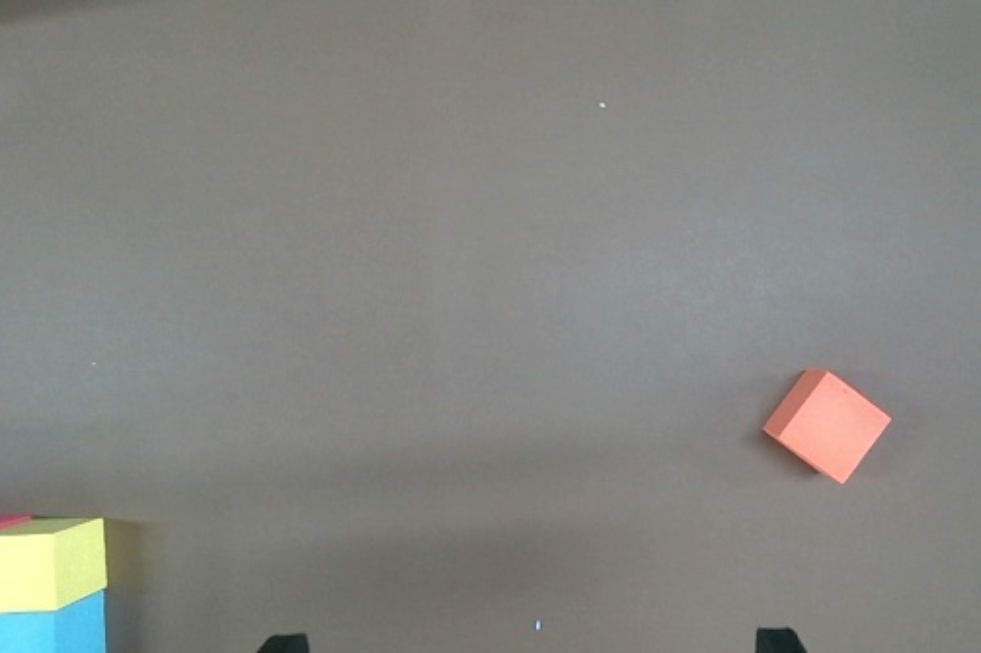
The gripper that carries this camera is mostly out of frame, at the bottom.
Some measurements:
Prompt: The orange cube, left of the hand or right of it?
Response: right

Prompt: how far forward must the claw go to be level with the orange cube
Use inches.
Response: around 15.2 in

